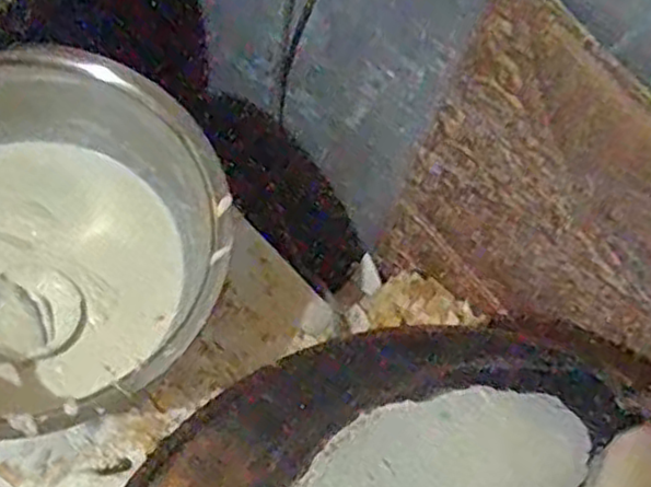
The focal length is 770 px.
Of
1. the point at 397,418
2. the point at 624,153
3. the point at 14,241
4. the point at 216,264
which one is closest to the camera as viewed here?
the point at 397,418

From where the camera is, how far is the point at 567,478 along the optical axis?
0.534m

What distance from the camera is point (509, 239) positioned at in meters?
0.807

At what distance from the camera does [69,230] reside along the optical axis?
86.0cm

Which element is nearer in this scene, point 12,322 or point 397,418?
point 397,418

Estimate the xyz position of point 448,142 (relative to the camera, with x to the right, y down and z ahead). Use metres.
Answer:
(0.122, -0.100, 0.802)

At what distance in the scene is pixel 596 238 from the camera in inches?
26.99

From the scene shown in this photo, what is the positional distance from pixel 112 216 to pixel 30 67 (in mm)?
183

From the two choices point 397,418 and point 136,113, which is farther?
point 136,113

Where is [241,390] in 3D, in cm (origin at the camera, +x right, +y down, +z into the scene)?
(-6.0, 10.4, 53.7)

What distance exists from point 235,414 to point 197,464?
4.4 cm

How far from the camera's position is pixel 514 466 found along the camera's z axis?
1.743ft

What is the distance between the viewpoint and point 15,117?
0.868 meters

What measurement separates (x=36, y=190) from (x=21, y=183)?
20 millimetres

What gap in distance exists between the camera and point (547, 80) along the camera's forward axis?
0.638 m

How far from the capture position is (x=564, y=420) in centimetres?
55.8

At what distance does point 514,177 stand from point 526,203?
3.0 cm

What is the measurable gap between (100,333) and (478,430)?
445 millimetres

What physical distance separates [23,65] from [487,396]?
2.015 ft

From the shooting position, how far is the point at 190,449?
509mm

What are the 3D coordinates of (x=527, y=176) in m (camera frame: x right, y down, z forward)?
(0.181, -0.058, 0.719)

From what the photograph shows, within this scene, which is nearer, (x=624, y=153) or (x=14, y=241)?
(x=624, y=153)

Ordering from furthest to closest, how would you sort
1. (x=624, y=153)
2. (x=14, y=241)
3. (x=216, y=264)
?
1. (x=14, y=241)
2. (x=216, y=264)
3. (x=624, y=153)
